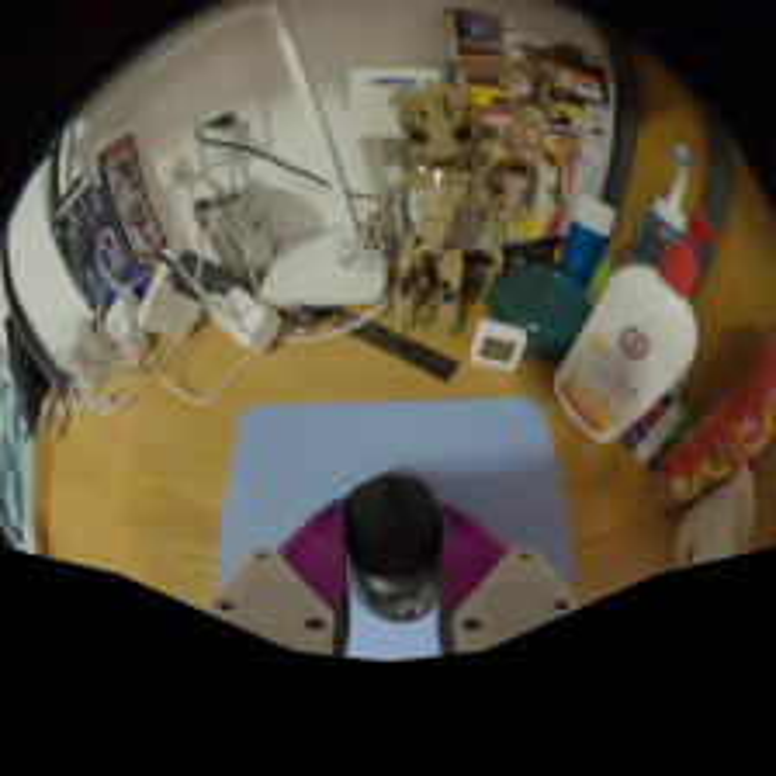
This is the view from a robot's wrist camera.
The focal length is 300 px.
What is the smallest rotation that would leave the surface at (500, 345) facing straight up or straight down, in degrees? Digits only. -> 84
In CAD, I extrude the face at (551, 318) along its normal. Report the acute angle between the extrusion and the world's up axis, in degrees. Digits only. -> 1
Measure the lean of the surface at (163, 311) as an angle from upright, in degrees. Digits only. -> 0
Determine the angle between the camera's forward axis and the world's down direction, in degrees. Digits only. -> 33
